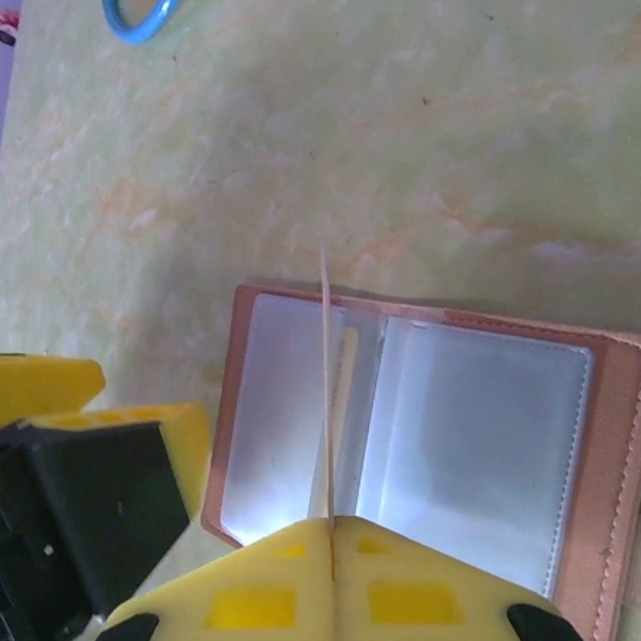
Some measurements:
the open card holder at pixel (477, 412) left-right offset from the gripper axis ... 43 mm to the right
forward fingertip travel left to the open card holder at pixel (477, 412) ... 67 mm
